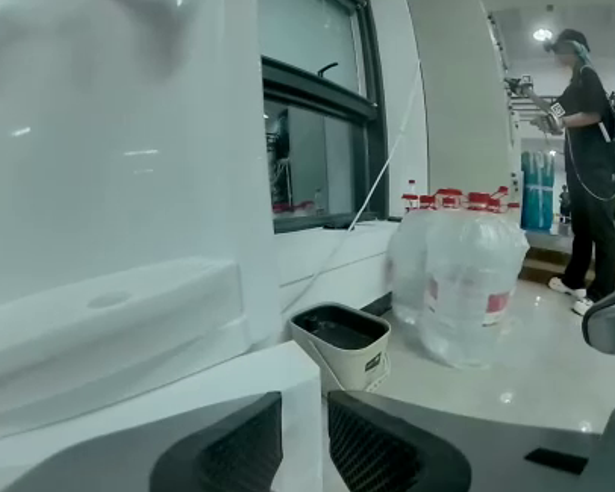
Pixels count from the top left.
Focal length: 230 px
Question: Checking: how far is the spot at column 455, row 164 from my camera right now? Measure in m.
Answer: Roughly 1.031 m.

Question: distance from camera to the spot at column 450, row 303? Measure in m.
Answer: Approximately 0.595 m.

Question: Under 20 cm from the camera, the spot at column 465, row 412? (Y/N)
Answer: N

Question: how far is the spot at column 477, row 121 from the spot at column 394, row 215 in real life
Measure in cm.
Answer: 65.6 cm or so.

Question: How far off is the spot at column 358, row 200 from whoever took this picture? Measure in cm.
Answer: About 144.6 cm.

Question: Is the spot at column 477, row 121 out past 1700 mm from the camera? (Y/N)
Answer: N

